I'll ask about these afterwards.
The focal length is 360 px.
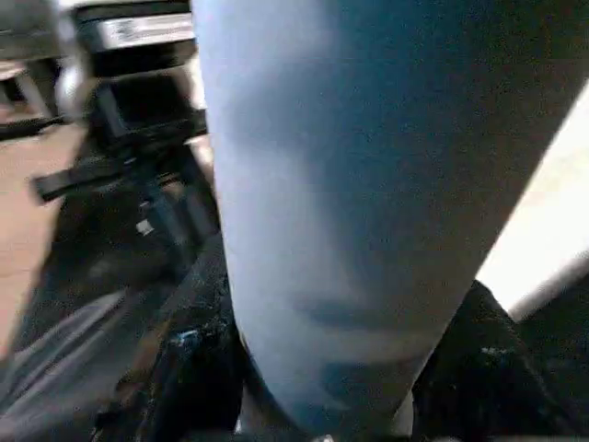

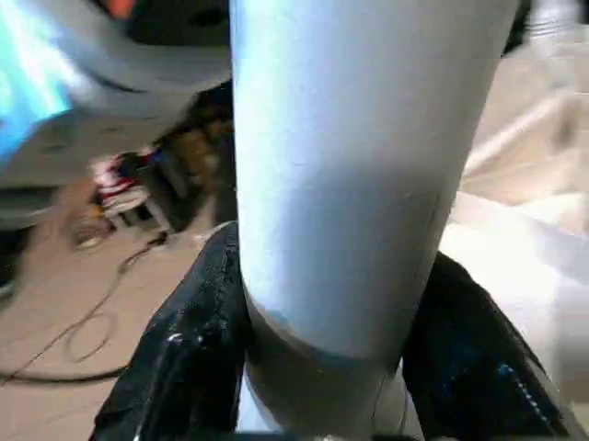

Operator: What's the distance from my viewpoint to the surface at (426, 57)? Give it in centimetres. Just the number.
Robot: 4.4
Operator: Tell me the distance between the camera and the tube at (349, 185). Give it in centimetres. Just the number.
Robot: 5.2
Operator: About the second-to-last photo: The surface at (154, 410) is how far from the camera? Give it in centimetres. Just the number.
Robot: 5.4
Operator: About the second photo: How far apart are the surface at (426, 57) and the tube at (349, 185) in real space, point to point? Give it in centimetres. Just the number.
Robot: 1.9
